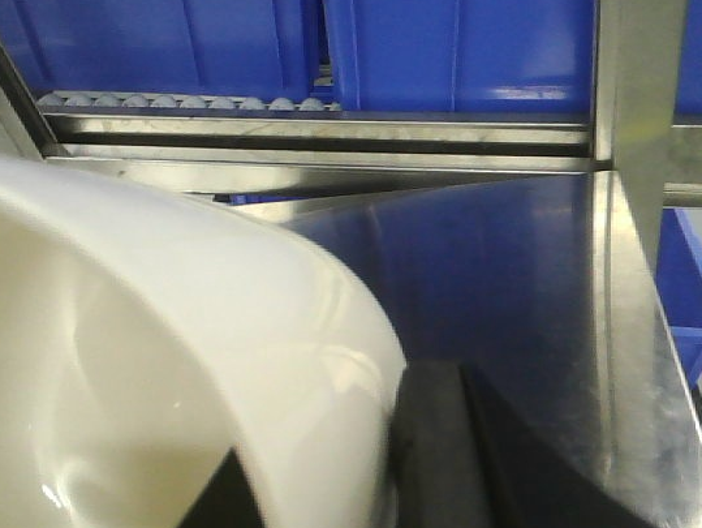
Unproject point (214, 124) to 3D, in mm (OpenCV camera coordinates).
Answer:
(-143, -146, 672)

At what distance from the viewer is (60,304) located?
0.165 m

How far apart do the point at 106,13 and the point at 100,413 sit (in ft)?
2.143

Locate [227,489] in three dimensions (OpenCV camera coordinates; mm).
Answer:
(-15, 28, 82)

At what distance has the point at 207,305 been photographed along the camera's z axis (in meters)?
0.087

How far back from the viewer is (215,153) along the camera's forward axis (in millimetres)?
669

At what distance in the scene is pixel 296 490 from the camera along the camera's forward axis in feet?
0.263

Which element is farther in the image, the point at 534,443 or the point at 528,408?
the point at 528,408

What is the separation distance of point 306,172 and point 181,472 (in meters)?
0.507

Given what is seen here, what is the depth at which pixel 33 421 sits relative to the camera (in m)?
0.170

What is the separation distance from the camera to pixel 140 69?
749 mm

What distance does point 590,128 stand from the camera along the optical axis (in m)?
0.603

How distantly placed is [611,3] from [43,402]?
48.1 cm

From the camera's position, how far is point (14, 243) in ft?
0.498

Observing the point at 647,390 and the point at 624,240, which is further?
the point at 624,240

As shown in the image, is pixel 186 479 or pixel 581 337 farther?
pixel 581 337

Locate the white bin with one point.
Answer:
[151, 333]

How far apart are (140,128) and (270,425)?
0.671 meters
